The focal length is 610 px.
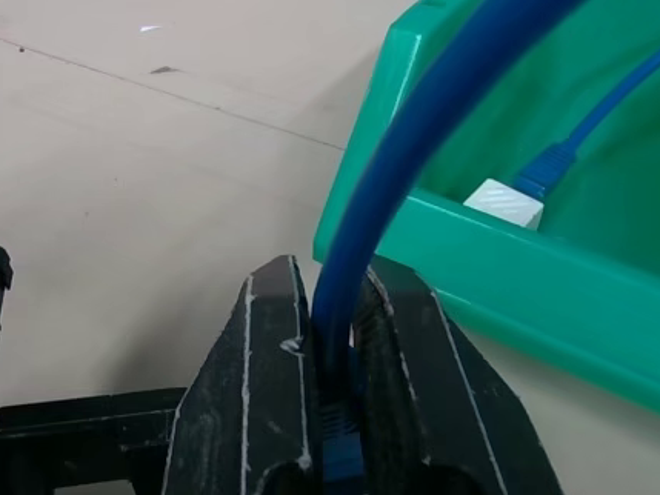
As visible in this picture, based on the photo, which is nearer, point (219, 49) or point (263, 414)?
point (263, 414)

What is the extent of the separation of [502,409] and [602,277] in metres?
0.09

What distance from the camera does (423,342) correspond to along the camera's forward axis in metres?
0.07

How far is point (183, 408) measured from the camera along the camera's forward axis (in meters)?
0.07

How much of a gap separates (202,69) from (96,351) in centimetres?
16.2

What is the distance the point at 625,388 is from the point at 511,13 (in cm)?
10.9

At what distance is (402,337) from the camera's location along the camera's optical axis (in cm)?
7.2

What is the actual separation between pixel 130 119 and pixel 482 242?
169 millimetres

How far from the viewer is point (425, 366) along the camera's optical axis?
0.07m

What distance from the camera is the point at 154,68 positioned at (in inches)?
11.12

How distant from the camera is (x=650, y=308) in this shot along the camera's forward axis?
13.7cm

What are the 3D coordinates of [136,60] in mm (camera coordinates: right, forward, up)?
(-96, 288, 93)

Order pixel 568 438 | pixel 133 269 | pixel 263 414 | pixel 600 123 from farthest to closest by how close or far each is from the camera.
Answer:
pixel 600 123
pixel 133 269
pixel 568 438
pixel 263 414

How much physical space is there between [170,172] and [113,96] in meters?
0.07

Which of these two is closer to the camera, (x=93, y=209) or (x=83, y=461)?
(x=83, y=461)

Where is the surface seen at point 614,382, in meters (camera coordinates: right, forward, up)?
(0.061, 0.138, -0.029)

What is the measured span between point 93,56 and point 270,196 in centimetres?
14.5

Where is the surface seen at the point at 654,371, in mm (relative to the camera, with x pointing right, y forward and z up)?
(68, 136, -26)

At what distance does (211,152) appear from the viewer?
237mm

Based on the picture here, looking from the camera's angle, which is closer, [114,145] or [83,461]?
[83,461]

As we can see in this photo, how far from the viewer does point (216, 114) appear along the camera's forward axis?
255mm

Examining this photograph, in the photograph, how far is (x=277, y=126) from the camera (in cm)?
24.9

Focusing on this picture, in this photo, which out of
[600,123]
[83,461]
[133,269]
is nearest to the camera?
[83,461]
